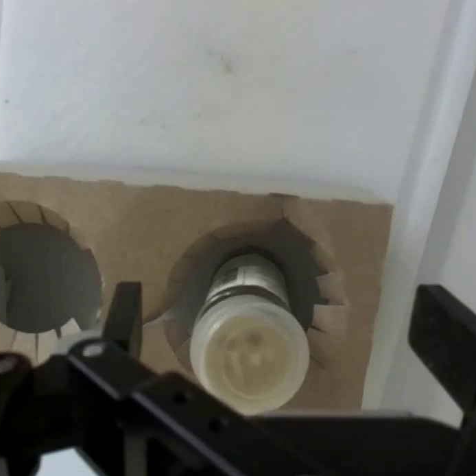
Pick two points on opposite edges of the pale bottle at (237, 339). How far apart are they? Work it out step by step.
True span: about 4.5 cm
Endpoints: (188, 358), (296, 317)
Span in pixels = sqrt((296 - 188)^2 + (358 - 317)^2) = 116 px
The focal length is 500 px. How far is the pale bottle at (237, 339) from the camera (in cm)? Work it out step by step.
Distance from the camera = focal length * true span / span in pixels = 500 * 4.5 / 116 = 19.4 cm
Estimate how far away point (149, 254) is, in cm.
22.9
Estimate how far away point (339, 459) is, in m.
0.085
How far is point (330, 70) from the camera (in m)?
0.273
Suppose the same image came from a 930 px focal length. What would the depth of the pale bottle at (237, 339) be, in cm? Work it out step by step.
Distance from the camera = focal length * true span / span in pixels = 930 * 4.5 / 116 = 36.1 cm
